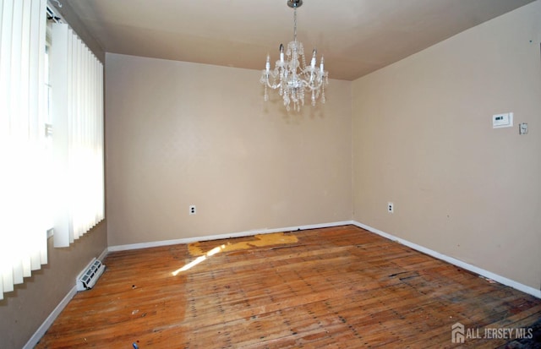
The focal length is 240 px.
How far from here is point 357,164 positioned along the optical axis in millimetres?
4188

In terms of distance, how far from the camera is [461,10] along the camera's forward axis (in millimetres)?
2129

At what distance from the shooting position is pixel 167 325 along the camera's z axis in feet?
5.87

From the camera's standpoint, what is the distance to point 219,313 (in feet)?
6.34

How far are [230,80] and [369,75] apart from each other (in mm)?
2218

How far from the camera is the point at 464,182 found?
2.59m

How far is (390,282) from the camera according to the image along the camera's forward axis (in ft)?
7.70

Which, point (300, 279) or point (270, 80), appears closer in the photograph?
point (300, 279)

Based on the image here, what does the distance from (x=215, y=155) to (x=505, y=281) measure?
3549 mm

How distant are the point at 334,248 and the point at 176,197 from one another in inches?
91.2

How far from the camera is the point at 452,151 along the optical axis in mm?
2691

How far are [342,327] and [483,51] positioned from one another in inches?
113

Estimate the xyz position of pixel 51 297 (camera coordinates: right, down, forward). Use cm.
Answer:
(-165, 93, 181)

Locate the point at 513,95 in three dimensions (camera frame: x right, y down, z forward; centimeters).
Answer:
(220, -72, 217)

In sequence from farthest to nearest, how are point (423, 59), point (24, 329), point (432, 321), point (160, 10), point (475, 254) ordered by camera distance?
1. point (423, 59)
2. point (475, 254)
3. point (160, 10)
4. point (432, 321)
5. point (24, 329)

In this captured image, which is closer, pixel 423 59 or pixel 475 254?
pixel 475 254

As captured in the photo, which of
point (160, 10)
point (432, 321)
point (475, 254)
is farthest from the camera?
point (475, 254)

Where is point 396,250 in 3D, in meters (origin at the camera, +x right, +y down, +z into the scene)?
(1.64, 0.99, 3.13)

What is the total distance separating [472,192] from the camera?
2.52m

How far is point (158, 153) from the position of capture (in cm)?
331

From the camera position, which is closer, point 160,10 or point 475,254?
point 160,10

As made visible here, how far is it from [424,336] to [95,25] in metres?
3.91

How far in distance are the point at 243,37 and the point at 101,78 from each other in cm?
166
